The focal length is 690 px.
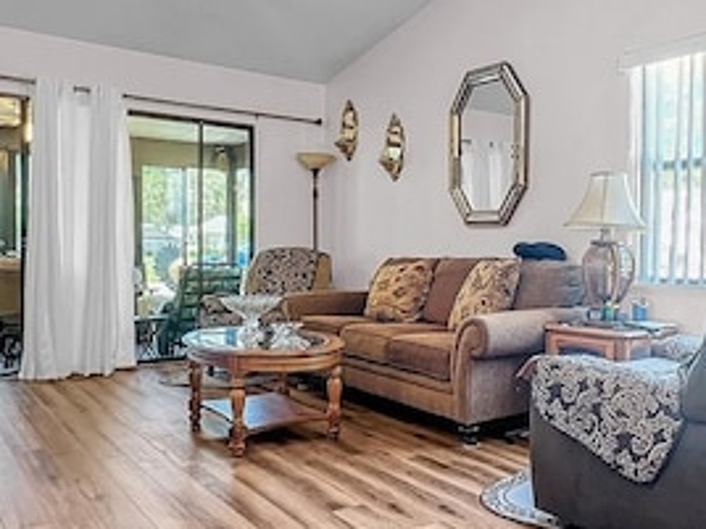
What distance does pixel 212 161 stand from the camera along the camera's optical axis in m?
6.48

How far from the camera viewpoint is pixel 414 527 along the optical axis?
7.83 ft

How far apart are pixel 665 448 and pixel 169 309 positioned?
515 centimetres

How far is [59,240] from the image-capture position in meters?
5.59

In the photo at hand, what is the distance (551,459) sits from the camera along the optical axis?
2207mm

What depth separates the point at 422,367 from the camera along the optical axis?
363 centimetres

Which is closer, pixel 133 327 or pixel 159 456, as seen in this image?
pixel 159 456

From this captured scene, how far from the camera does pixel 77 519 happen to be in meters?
2.69

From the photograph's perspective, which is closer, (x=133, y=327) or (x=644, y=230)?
(x=644, y=230)

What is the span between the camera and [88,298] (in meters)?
5.71

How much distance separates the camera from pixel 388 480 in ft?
9.52

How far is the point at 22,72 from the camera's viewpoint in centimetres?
557

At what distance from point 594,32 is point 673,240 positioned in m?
1.31

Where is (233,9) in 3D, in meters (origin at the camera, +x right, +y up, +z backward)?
(-0.77, 1.85, -5.34)

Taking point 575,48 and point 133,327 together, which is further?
point 133,327

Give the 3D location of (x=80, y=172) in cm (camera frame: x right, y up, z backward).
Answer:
(-186, 67, -565)

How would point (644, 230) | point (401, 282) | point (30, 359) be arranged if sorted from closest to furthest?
1. point (644, 230)
2. point (401, 282)
3. point (30, 359)

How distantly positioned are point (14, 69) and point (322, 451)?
380cm

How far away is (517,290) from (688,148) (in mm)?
1218

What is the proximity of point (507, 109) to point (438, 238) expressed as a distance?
1.16 metres

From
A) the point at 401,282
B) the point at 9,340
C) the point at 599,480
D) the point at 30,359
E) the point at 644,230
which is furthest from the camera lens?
the point at 9,340

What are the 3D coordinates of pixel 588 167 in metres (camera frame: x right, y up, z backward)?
(1.39, 0.57, -3.79)

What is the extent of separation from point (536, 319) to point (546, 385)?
1291 mm
